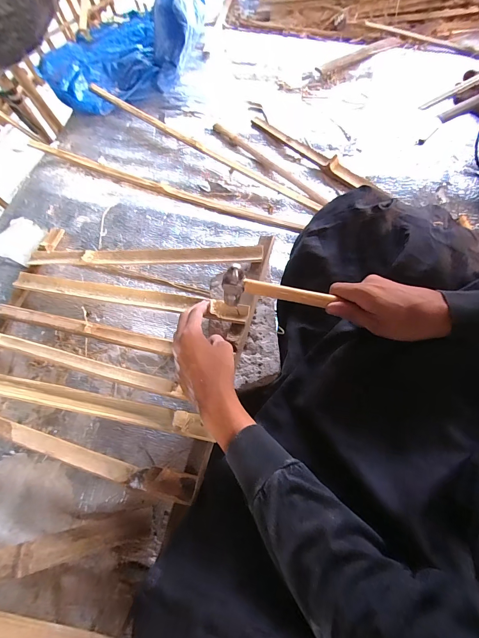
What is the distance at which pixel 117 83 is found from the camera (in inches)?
35.47

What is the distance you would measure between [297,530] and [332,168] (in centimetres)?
73.8

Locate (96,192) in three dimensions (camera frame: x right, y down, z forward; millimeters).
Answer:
(-346, -308, 783)

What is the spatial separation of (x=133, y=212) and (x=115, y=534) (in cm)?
64.2

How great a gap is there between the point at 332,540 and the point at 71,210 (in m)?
0.825

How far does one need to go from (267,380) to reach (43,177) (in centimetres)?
78.9

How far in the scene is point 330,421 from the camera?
0.389 m

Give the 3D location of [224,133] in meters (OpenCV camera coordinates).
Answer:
(-0.035, -0.493, 0.835)

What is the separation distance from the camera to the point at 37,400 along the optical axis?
1.722ft

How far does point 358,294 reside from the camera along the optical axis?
366 mm

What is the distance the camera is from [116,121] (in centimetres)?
88.8

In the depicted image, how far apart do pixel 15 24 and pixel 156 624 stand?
161.2 cm

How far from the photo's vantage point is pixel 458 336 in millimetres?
340

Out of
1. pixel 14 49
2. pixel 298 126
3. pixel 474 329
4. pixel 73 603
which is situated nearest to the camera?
pixel 474 329

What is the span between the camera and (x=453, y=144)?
0.700 meters

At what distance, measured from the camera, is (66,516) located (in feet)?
1.573

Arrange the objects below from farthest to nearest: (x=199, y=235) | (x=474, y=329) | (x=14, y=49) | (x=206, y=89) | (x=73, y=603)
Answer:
(x=14, y=49)
(x=206, y=89)
(x=199, y=235)
(x=73, y=603)
(x=474, y=329)

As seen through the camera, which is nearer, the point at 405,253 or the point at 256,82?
the point at 405,253

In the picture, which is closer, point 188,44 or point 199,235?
point 199,235

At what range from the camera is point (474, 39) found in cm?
95.4

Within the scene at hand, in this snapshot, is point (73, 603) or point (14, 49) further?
point (14, 49)

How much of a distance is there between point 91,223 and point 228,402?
1.934 ft

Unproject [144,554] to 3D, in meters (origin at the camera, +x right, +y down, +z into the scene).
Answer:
(-0.136, 0.344, 0.445)
